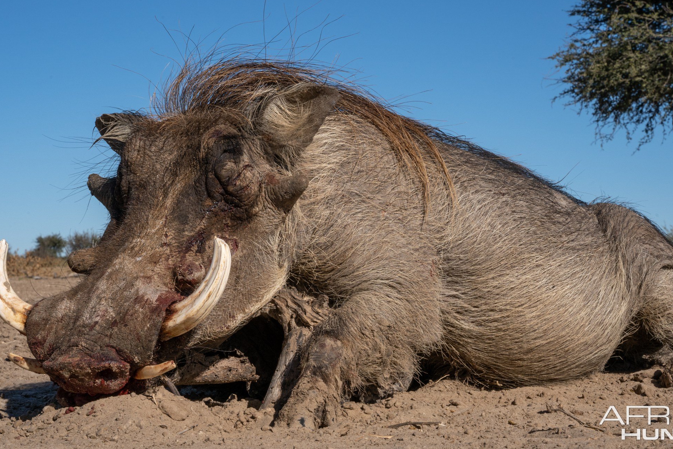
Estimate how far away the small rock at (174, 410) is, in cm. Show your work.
Opposite edges: (162, 400), (186, 418)
Real span ≈ 12.9 cm
Apparent span = √((186 - 162)² + (418 - 400)²) = 30 px
Focal length ≈ 660 px
Distance from the camera = focal length · real span / apparent span = 660 · 12.9 / 30 = 283.8 cm
